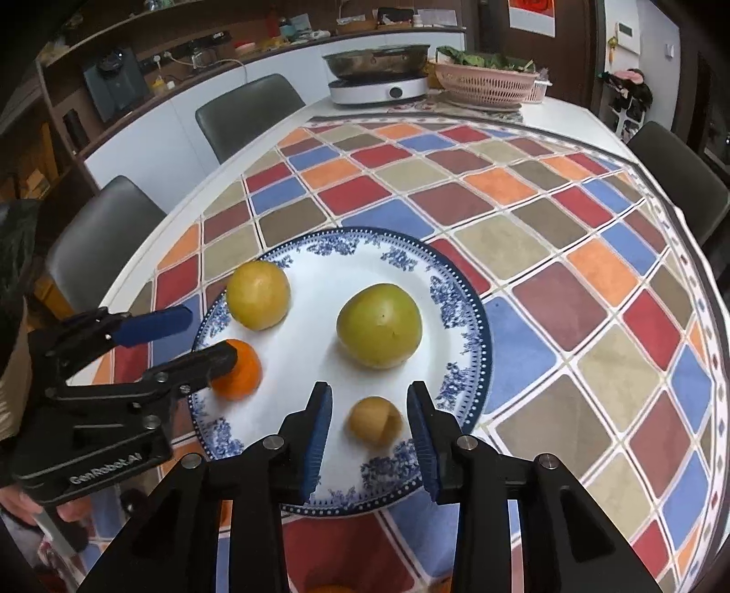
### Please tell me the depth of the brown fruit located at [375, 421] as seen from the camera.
13.8 centimetres.

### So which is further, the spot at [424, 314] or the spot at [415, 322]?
The spot at [424, 314].

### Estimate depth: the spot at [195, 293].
25.0 centimetres.

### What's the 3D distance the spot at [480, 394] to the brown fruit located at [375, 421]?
5.9 centimetres.

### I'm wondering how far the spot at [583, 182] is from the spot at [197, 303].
49.5 centimetres.

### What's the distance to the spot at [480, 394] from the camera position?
14.3 centimetres.

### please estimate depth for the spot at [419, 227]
24.7 centimetres.

